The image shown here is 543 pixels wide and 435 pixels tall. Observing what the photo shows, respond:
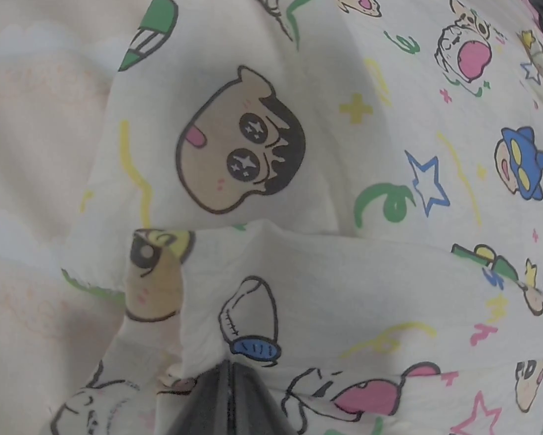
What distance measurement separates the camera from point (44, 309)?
5.4 centimetres

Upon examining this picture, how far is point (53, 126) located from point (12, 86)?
3.1 centimetres

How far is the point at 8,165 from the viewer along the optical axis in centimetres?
6.3

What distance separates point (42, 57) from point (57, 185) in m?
0.062

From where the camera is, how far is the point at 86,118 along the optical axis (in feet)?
0.249

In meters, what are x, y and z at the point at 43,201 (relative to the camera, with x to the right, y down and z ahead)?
(-0.077, -0.007, 0.067)

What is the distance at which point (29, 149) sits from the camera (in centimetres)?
6.7

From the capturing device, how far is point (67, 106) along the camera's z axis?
0.074 meters

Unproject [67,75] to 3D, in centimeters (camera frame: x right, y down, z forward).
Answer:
(-7.8, -5.9, 7.5)

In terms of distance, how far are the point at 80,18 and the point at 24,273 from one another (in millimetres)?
108

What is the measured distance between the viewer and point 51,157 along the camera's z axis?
0.070 meters

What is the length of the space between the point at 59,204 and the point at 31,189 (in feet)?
0.043

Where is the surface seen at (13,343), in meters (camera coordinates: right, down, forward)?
(-0.086, 0.042, 0.054)

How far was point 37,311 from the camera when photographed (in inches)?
2.10

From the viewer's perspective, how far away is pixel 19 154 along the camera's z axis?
0.065m

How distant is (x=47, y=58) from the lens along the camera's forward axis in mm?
72

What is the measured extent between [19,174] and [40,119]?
0.023 m
